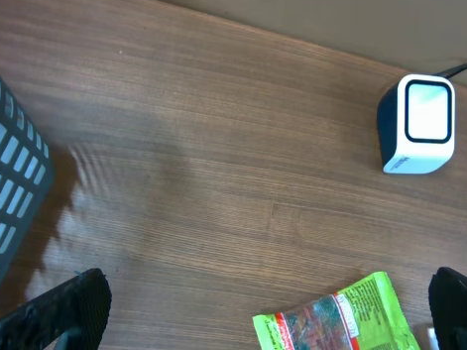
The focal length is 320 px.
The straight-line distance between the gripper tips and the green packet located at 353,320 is thirty-three centimetres.
